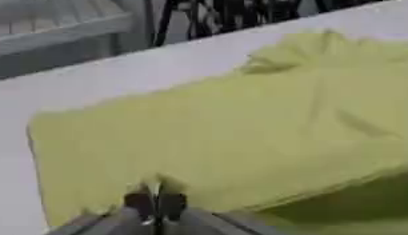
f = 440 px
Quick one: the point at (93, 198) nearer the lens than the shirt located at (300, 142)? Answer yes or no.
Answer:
Yes
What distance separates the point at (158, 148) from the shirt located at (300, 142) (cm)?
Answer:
Approx. 12.5 centimetres
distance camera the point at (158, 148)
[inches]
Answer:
Approx. 15.9 inches
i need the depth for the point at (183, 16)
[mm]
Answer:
Approx. 1467 millimetres
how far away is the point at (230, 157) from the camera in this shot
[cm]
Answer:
Approx. 39.0 centimetres
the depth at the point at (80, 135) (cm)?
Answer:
Approx. 42.9 centimetres
